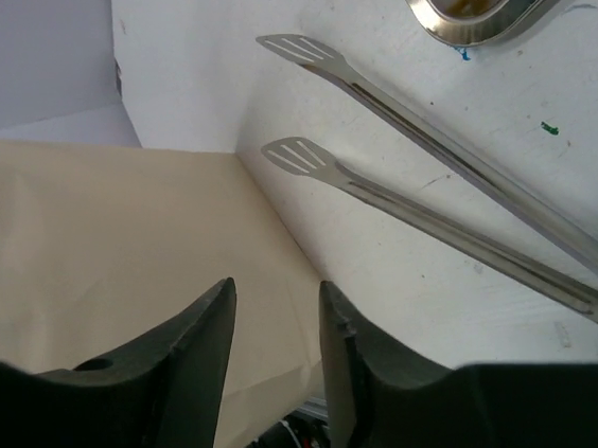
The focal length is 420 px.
Given pixel x=579, y=75 and pixel x=315, y=68, the farther one from the lens is pixel x=315, y=68.
Relative to the camera, pixel x=561, y=279 sits at a depth of 19.6 centimeters.
When pixel x=528, y=3 and pixel x=62, y=38 are compared by distance to the camera, the closer is pixel x=528, y=3.
Comparing pixel x=337, y=125 with pixel x=577, y=186, the object at greater depth is pixel x=337, y=125.
The segment joining pixel x=62, y=38 and pixel x=528, y=3 has a length of 83.4 centimeters.
Pixel x=315, y=68 and pixel x=337, y=125 are 4.4 centimeters apart.
